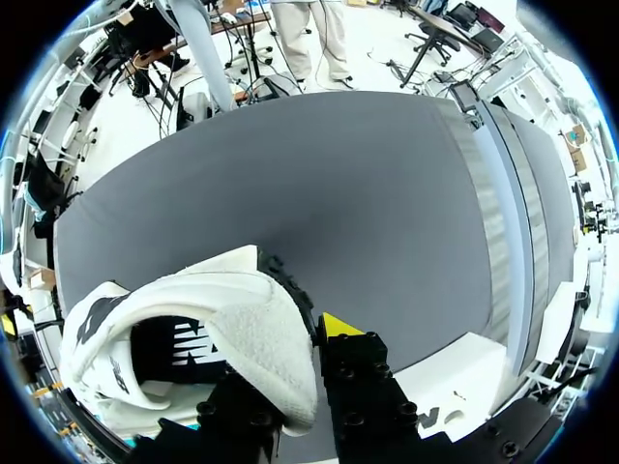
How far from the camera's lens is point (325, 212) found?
1.246ft

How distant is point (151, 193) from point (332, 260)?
0.435 m

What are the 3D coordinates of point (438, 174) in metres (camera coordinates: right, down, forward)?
(0.314, -0.150, 0.401)

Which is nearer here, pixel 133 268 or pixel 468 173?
pixel 133 268

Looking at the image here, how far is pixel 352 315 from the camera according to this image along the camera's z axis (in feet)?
1.195

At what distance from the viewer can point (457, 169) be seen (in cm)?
40.7

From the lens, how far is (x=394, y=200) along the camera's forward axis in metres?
0.389

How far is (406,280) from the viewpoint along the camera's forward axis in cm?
37.5

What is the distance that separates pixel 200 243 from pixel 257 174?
0.177 metres

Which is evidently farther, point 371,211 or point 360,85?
point 360,85

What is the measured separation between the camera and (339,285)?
0.369 m

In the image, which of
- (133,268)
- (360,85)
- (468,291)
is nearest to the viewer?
(133,268)

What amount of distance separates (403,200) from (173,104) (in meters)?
1.406

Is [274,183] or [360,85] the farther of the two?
[360,85]

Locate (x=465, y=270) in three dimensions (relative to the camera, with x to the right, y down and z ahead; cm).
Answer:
(38.2, 8.0, 38.3)

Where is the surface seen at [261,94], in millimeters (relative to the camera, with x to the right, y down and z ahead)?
(-236, -730, 839)

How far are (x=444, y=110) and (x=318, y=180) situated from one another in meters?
0.483

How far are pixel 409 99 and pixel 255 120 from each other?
1.378ft

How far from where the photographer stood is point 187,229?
0.365m

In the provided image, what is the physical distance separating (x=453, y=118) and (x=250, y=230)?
656 millimetres

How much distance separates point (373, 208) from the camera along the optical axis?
385 mm

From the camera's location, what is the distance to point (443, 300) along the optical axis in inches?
14.73

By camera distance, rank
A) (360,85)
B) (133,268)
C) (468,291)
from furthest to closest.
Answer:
1. (360,85)
2. (468,291)
3. (133,268)
